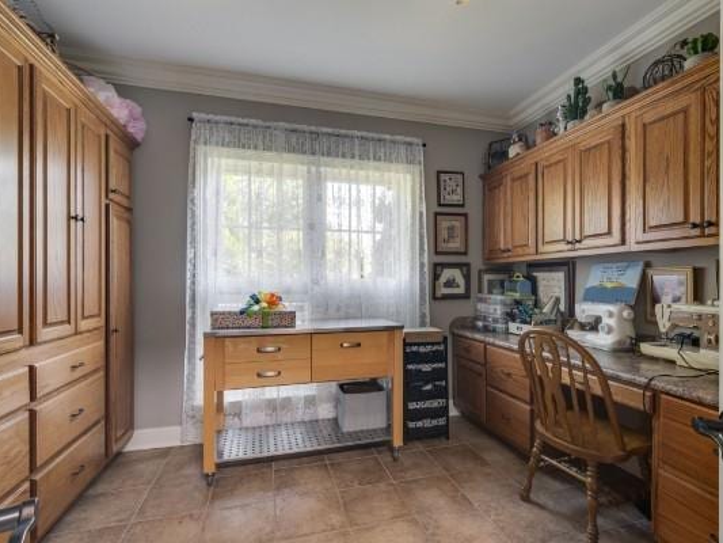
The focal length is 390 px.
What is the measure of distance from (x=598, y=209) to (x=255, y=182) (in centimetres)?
224

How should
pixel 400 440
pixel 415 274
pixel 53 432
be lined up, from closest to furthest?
pixel 53 432, pixel 400 440, pixel 415 274

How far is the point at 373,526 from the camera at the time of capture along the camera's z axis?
6.09 feet

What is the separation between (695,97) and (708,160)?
304mm

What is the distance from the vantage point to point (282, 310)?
250cm

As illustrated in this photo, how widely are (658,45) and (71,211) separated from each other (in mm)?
3226

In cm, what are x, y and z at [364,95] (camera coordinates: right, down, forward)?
(2, -136, 299)

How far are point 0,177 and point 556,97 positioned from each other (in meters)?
3.21

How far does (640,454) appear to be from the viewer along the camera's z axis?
166 cm

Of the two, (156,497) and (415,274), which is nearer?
(156,497)

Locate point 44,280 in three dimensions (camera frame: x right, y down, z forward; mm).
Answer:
(-1351, 38, 1701)

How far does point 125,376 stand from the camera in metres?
2.56

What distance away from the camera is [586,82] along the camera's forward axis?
256cm

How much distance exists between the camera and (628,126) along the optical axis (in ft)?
6.47

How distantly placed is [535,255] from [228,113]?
2.43 metres

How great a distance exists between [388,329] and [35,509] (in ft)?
6.75

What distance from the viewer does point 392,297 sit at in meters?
3.08

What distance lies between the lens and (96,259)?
218 cm

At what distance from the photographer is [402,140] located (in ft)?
10.1

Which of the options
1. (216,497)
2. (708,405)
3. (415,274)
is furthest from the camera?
(415,274)

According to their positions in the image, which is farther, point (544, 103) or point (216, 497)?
point (544, 103)

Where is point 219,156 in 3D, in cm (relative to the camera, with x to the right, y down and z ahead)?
(-100, -81, 277)

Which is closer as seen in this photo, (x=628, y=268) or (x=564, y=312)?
(x=628, y=268)
